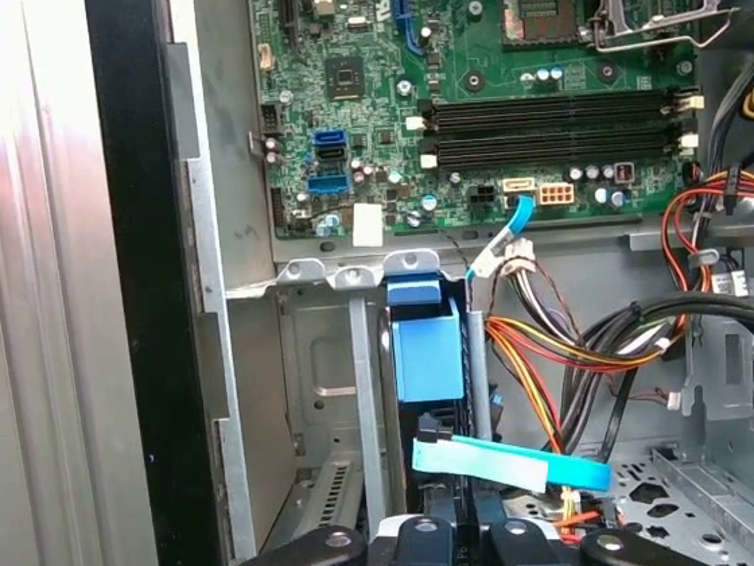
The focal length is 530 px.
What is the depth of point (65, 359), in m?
0.324
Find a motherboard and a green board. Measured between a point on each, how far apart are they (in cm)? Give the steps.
Motherboard: pixel (432, 95), depth ≈ 29.7 cm
Green board: pixel (298, 82), depth ≈ 29.5 cm
Offset across the image ≈ 7.5 cm
Depth offset = 29.7 − 29.5 = 0.2 cm
Total distance = √(offset across the image² + depth offset²) = √(7.5² + 0.2²) = 7.5 cm
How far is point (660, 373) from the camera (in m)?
0.329
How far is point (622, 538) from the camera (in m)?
0.108
